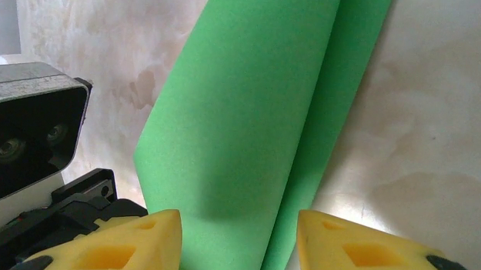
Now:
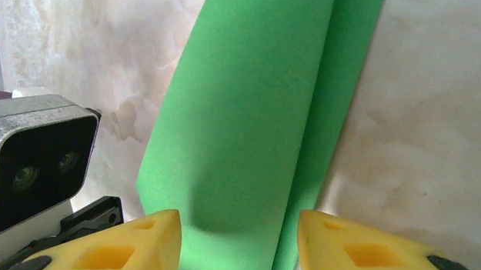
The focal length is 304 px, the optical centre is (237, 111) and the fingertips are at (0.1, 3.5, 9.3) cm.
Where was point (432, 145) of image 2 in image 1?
[442, 91]
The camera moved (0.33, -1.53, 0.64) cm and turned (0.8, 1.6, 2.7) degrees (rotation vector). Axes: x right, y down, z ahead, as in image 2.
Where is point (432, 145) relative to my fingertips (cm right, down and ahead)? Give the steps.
Same point in image 1: (442, 91)
Lens distortion: small
Corrected for the turn = (442, 91) rotated by (-0.8, -1.6, -2.7) degrees = (429, 86)
Parallax in y = 86 - 145 = -59 px
Pixels from centre = 86 - 111 = -25 px
Depth = (focal length * move down - pixels from centre * move ahead) / parallax = (304 * (-1.53) - (-25) * 0.64) / (-59) = (-465.12 - (-16)) / (-59) = -449.12 / (-59) = 7.6 cm
Right of the camera = (x - centre x) * depth / focal length = (432 - 237) * 7.6 / 304 = 4.9 cm
Down from the camera = (y - centre y) * depth / focal length = (145 - 111) * 7.6 / 304 = 0.8 cm
Offset = (right, down, depth) - fingertips = (4.9, 0.8, 7.6) - (0.1, 3.5, 9.3) = (4.8, -2.7, -1.7) cm
Between the fingers? no
